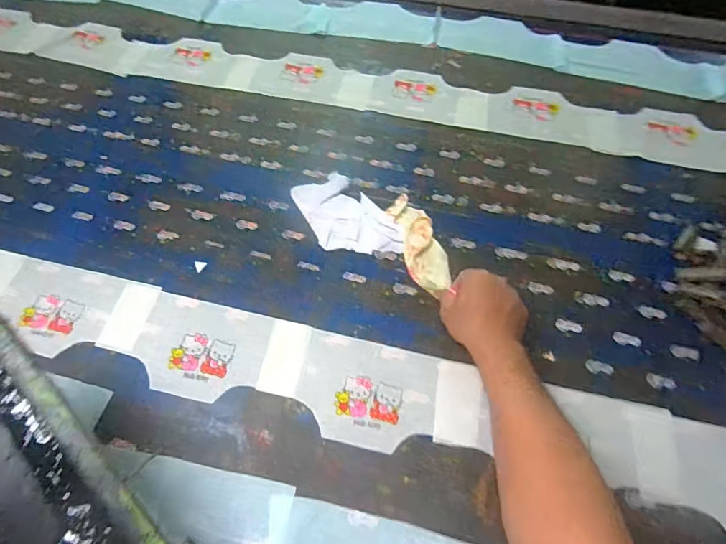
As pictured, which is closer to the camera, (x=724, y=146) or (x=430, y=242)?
(x=430, y=242)

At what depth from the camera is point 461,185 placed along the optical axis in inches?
29.77

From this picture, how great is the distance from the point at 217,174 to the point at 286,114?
0.613 feet

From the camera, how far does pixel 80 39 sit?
0.899 metres

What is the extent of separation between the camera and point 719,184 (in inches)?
31.99

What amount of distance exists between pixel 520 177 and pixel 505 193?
45 mm

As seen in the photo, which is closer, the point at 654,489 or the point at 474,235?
the point at 654,489

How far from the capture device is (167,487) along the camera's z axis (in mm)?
478

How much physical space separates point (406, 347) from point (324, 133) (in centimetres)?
43.1

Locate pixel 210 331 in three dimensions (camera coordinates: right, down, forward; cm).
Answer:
(-21.6, 8.5, 58.4)

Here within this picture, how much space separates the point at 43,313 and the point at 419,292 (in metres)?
0.547

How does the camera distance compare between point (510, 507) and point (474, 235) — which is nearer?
point (510, 507)

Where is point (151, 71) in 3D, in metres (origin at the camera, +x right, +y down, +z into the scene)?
(-0.446, -0.422, 0.858)

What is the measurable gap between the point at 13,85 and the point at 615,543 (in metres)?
1.196

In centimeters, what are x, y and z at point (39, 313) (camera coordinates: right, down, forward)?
(-47.0, 6.0, 57.4)

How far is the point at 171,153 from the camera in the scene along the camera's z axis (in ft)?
2.437

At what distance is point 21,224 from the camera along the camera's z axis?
648mm

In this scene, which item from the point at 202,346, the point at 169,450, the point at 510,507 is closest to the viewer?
the point at 510,507

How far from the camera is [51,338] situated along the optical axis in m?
0.554

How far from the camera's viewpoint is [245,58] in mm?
891

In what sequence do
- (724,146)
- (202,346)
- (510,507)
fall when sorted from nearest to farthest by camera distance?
1. (510,507)
2. (202,346)
3. (724,146)

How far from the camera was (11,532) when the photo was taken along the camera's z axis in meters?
0.328

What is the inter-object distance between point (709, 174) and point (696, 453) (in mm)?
494
